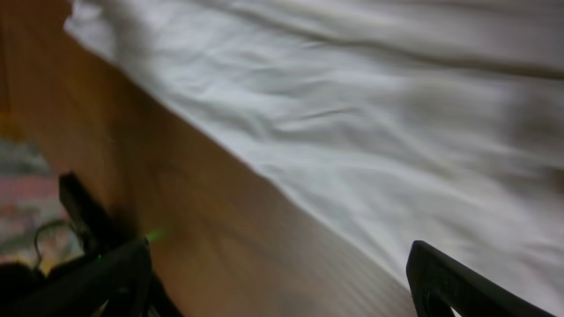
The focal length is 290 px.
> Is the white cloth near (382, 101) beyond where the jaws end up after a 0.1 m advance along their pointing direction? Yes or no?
no
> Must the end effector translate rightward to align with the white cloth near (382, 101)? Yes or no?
yes
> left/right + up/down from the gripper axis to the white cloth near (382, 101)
right: 0.054 m, up: 0.035 m
